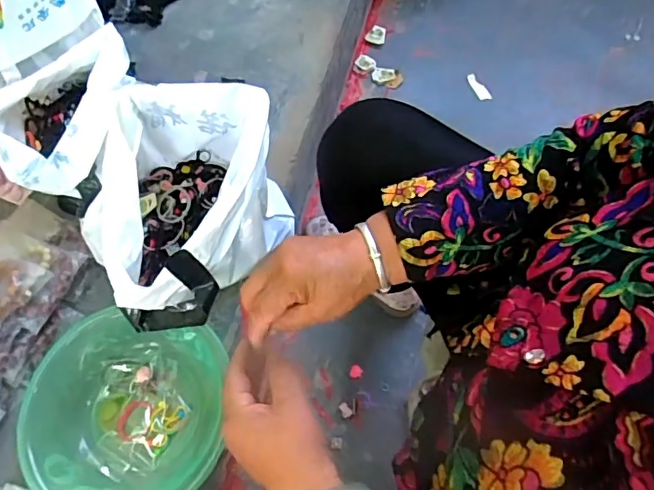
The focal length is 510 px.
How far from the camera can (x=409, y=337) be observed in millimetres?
869

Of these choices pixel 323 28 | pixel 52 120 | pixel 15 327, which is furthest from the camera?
pixel 323 28

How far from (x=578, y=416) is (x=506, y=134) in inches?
38.79

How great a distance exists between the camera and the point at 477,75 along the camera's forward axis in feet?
3.659

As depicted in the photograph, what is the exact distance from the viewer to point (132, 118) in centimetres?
61.7

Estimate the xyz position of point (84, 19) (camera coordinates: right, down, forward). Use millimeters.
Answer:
(-396, -368, 792)

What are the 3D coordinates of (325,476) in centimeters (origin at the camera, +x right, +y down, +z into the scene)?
(-0.2, 16.0, 37.1)

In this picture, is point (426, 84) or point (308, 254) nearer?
point (308, 254)

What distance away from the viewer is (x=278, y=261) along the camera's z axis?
39.8cm

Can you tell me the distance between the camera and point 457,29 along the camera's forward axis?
1163 mm

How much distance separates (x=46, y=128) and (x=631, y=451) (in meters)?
0.808

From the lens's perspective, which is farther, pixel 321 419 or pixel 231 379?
pixel 321 419

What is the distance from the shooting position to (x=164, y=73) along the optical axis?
2.925 feet

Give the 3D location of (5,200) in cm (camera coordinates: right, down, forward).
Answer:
(-50.7, -7.1, 79.1)

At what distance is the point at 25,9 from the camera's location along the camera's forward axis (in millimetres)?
795

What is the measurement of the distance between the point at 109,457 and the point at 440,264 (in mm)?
481

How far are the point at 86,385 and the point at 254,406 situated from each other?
36.9 centimetres

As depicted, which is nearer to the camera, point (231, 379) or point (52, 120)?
point (231, 379)

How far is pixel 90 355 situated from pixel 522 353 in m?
0.561

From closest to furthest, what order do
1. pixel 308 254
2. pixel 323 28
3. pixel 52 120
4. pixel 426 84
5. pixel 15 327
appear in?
pixel 308 254 → pixel 15 327 → pixel 52 120 → pixel 323 28 → pixel 426 84

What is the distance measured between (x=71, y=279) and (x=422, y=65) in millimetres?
845

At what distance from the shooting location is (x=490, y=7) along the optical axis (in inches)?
46.99

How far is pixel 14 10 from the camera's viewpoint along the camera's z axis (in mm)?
800
